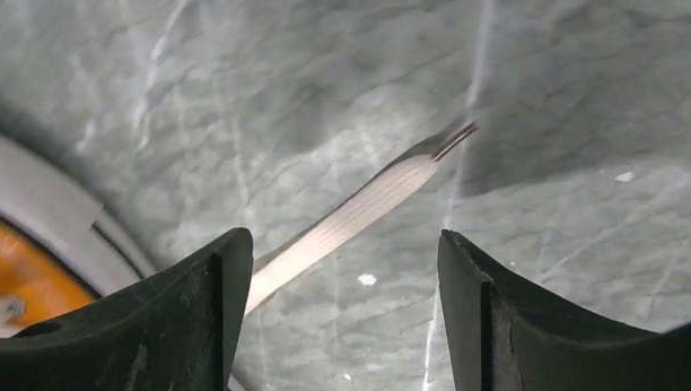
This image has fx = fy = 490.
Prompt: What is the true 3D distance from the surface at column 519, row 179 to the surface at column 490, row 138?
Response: 1.7 centimetres.

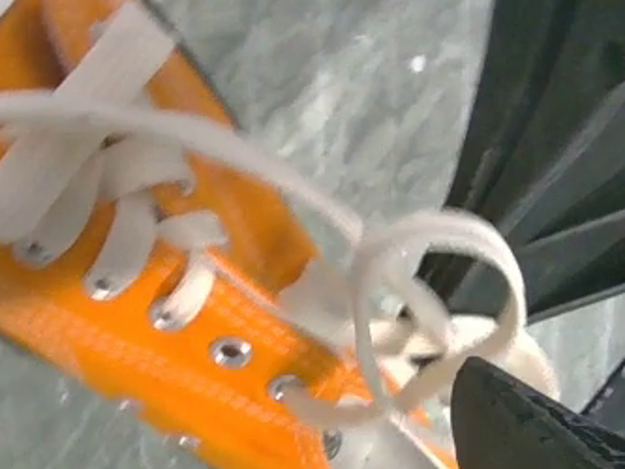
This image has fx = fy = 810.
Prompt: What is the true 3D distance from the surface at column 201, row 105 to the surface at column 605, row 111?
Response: 8.9 centimetres.

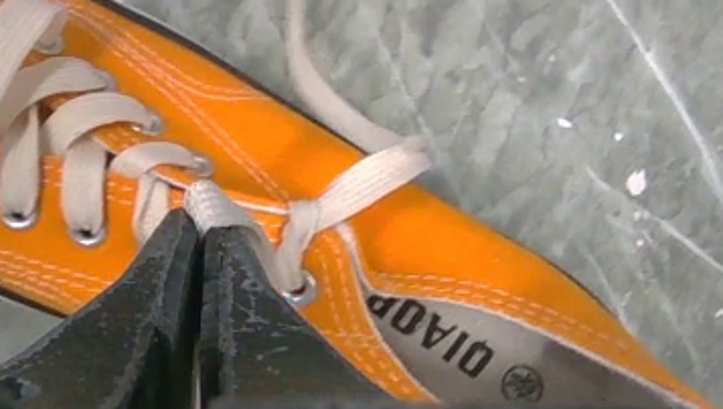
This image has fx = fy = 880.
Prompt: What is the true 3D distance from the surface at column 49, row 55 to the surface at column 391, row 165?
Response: 8.8 centimetres.

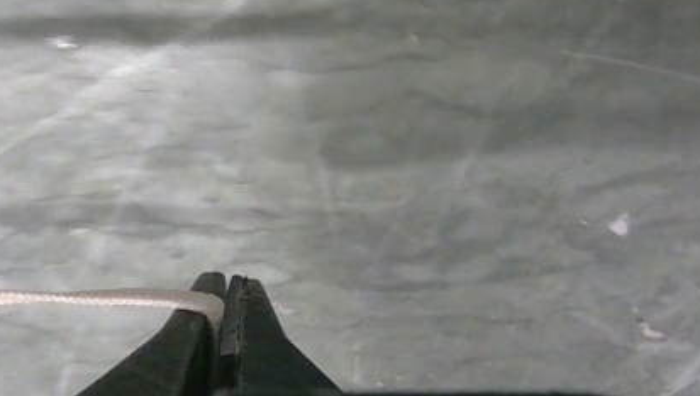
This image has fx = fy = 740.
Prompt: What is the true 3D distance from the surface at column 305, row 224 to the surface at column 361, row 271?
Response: 2.0 centimetres.

